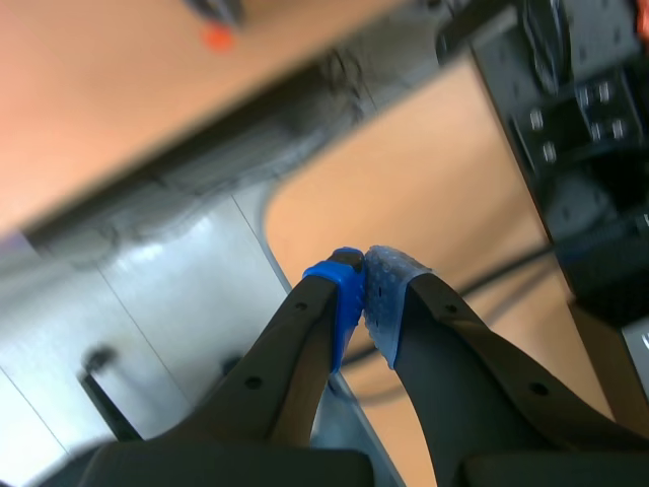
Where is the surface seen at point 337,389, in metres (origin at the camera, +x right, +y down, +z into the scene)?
(0.010, 0.142, 0.409)

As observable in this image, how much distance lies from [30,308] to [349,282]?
1.337 metres

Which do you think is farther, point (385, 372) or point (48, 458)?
point (48, 458)

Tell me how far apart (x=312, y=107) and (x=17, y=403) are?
1.294 meters

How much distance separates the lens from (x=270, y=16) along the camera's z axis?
13.80 inches

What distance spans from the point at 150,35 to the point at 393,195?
10.25 inches

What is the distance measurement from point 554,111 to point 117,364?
1.242 m

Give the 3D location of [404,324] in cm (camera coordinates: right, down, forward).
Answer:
(2.0, 1.9, 10.7)

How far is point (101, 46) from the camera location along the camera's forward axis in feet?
1.155

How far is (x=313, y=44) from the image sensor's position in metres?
0.357

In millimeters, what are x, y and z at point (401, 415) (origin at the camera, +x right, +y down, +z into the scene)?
(76, 170, 412)

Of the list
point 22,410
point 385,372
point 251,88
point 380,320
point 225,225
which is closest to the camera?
point 380,320

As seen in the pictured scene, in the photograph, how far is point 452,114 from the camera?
0.353 m

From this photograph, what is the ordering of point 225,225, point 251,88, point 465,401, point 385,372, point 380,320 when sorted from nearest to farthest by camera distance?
point 465,401, point 380,320, point 251,88, point 385,372, point 225,225

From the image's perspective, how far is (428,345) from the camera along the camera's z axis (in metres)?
0.093

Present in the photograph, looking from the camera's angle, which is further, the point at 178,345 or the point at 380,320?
the point at 178,345

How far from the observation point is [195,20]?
1.150 feet

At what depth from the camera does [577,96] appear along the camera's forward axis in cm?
33.7

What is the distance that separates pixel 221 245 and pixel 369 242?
0.788 meters

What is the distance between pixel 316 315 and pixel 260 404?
2.9 cm

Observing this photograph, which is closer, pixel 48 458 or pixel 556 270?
pixel 556 270

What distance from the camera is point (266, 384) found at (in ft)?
0.225

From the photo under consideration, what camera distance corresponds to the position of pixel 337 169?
360 millimetres
